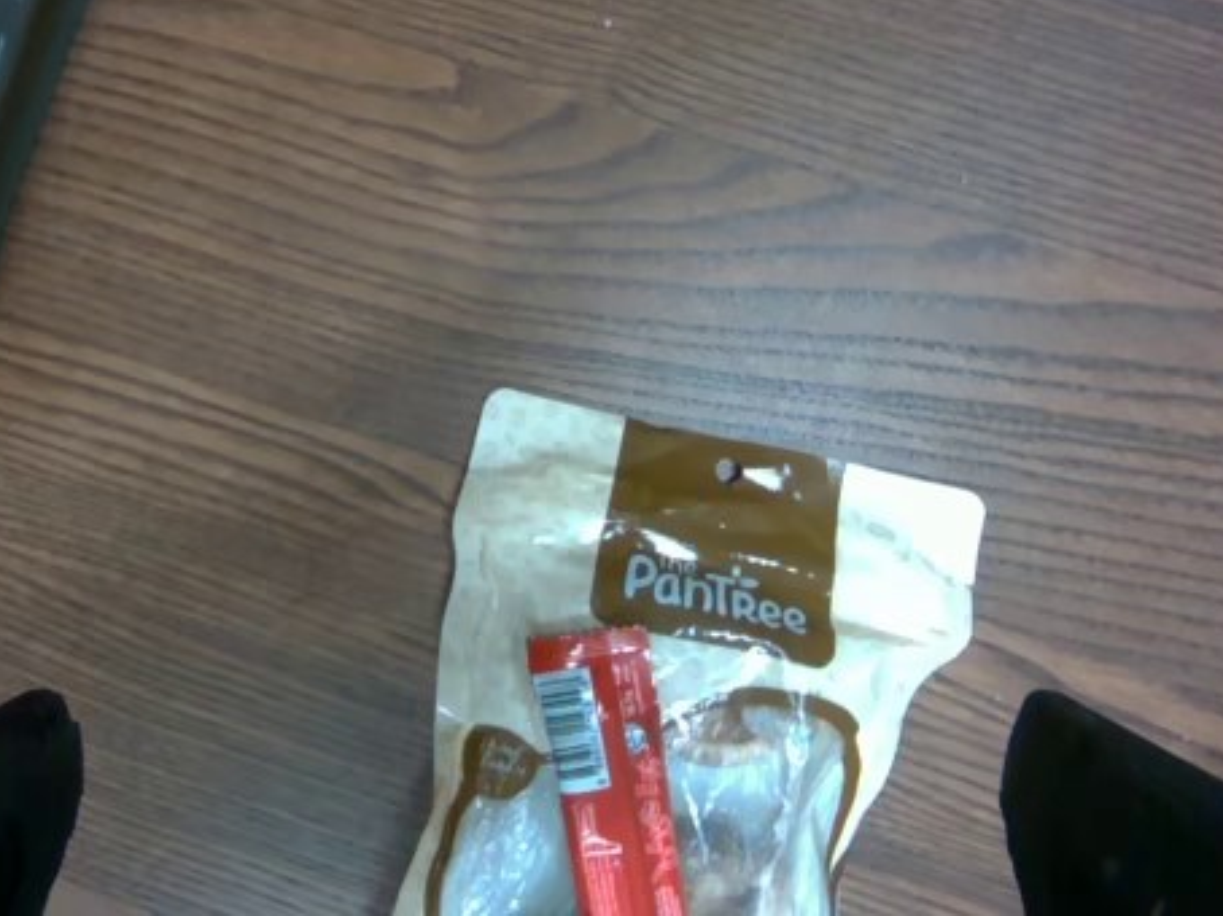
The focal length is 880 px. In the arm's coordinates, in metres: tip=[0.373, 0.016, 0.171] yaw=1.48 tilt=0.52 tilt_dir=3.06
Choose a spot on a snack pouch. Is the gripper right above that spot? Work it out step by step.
Snack pouch: at (785, 561)
Spot straight below the gripper: (528, 586)
Offset right in the image ~ 0.076 m
Offset up in the image ~ 0.007 m
Image right, in the arm's axes = (cos(yaw), sin(yaw)) = (cos(1.48), sin(1.48)) = (0.091, 0.996)
Image up, in the arm's axes = (-sin(yaw), cos(yaw)) = (-0.996, 0.091)
Move = offset right * image right + offset up * image up = 0.076 * (0.091, 0.996) + 0.007 * (-0.996, 0.091) = (0.000, 0.076) m
Target = tip + move = (0.373, 0.016) + (0.000, 0.076) = (0.373, 0.092) m
Length of the move = sqrt(0.000**2 + 0.076**2) = 0.076 m
Lined up (within 0.02 m)? 0.076 >= 0.02, so no
